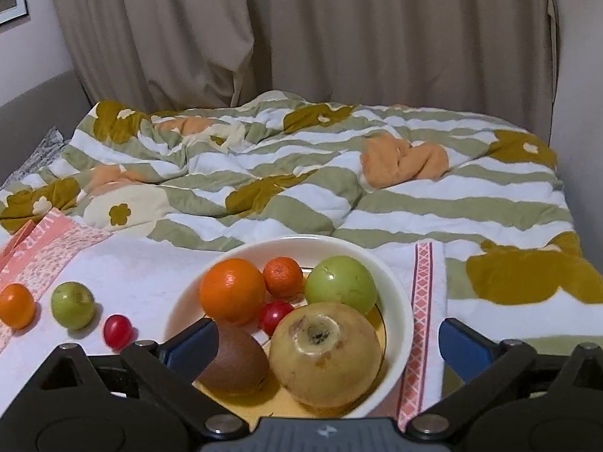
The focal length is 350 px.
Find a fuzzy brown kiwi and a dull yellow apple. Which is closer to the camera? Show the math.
Fuzzy brown kiwi: at (234, 363), depth ≈ 22.4 cm
Dull yellow apple: at (326, 356), depth ≈ 19.5 cm
Depths: 19.5 < 22.4
Answer: dull yellow apple
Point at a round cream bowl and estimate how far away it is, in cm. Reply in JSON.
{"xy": [399, 293], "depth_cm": 26.5}
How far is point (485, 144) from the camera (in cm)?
85.4
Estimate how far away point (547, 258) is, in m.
0.423
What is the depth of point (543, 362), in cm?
7.7
